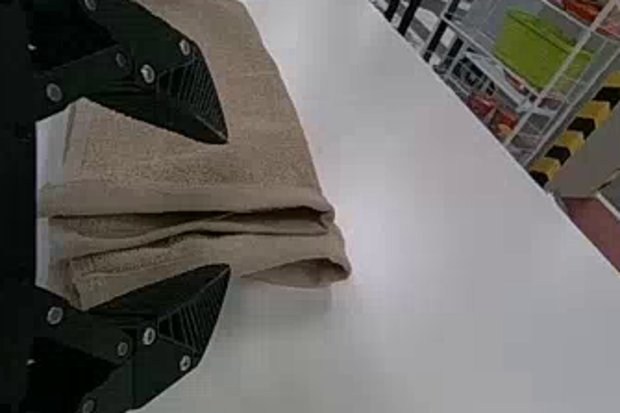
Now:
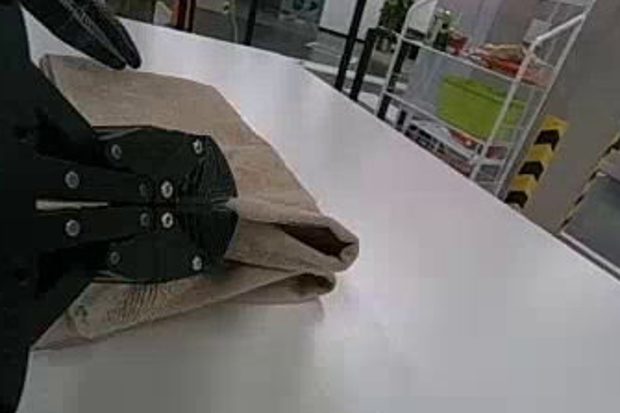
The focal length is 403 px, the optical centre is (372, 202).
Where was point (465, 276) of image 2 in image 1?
[481, 279]
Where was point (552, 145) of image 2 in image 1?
[611, 104]
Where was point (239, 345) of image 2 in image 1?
[248, 342]
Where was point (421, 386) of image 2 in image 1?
[413, 403]
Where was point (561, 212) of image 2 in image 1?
[602, 174]
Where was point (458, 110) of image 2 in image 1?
[517, 51]
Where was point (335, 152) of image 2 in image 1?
[375, 110]
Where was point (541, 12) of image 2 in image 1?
out of view
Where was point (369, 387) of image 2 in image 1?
[363, 401]
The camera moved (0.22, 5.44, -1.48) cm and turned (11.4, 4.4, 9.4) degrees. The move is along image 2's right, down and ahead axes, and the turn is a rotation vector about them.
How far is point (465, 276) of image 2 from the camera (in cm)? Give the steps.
In image 1: (481, 279)
Lens distortion: small
Corrected for the turn = (481, 279) rotated by (-11.4, -4.4, -9.4) degrees = (472, 346)
Disparity in y = 346 − 276 = 70 px
Pixels from centre = 346 − 202 = 144 px
Depth = (focal length × move down − pixels from centre × move ahead) ÷ disparity = (403 × 5.44 − 144 × (-1.48)) ÷ 70 = (2192.32 − (-213.12)) ÷ 70 = 2405.44 ÷ 70 = 34.4 cm
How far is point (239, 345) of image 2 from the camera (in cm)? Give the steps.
In image 1: (248, 342)
Lens distortion: small
Corrected for the turn = (248, 342) rotated by (-11.4, -4.4, -9.4) degrees = (234, 470)
Disparity in y = 470 − 345 = 125 px
Pixels from centre = 470 − 202 = 268 px
Depth = (focal length × move down − pixels from centre × move ahead) ÷ disparity = (403 × 5.44 − 268 × (-1.48)) ÷ 125 = (2192.32 − (-396.64)) ÷ 125 = 2588.96 ÷ 125 = 20.7 cm
